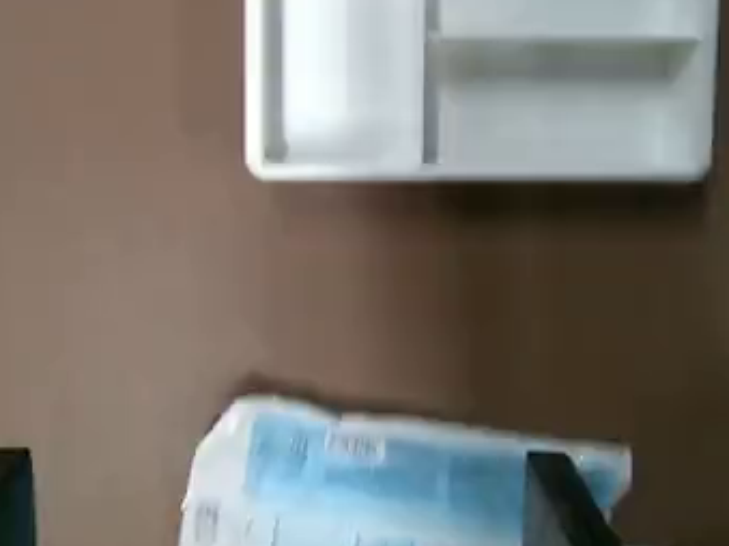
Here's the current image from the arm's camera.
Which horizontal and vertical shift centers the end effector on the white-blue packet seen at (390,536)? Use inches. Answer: right by 1.5, then down by 7.0
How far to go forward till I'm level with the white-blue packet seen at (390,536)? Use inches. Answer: 11.3
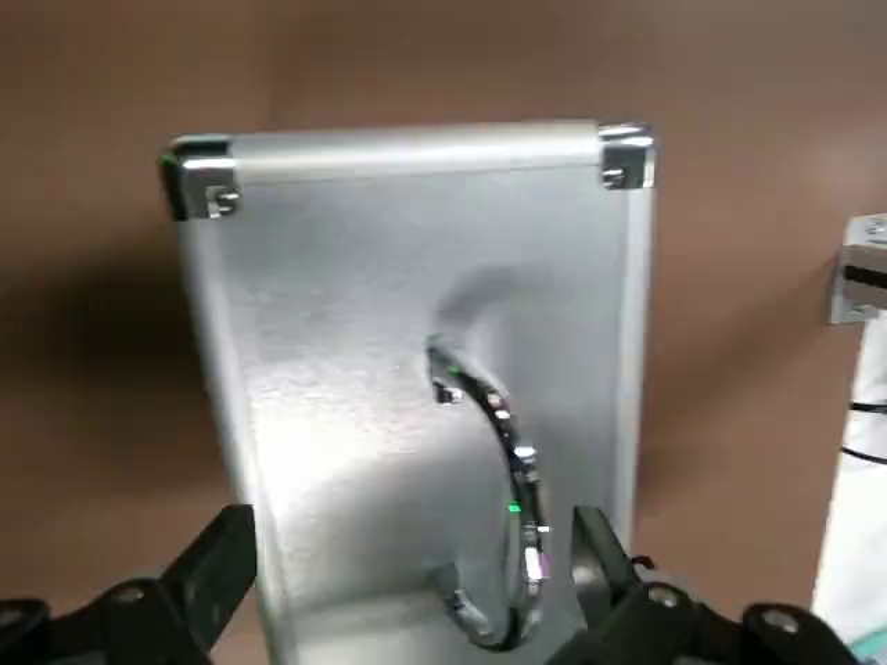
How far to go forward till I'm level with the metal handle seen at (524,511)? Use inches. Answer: 0.4
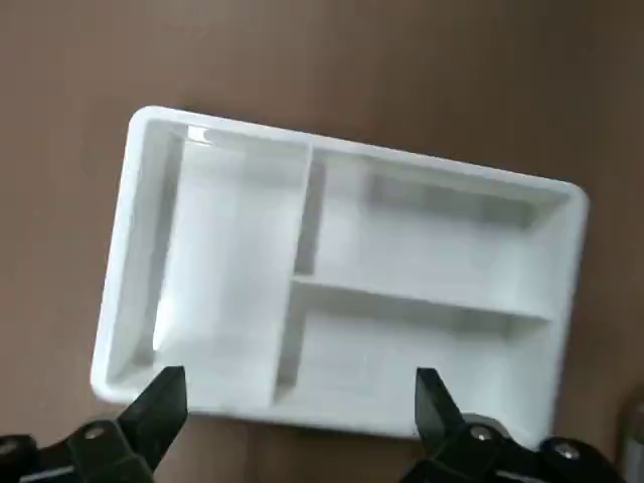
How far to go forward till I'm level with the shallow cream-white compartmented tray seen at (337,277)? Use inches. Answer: 3.0
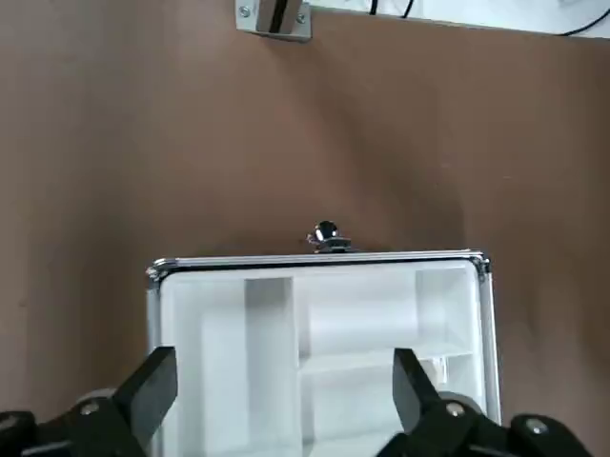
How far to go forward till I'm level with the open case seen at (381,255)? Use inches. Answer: 4.6
